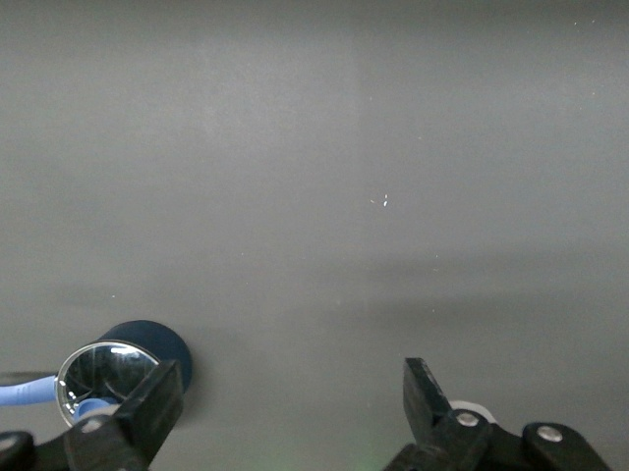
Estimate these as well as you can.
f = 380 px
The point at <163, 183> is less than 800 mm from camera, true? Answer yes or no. yes
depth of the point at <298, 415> 625 mm
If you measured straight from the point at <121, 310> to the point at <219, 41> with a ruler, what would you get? 430 mm
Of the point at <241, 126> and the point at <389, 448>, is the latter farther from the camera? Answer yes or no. yes
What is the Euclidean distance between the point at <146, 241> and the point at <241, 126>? 226 mm
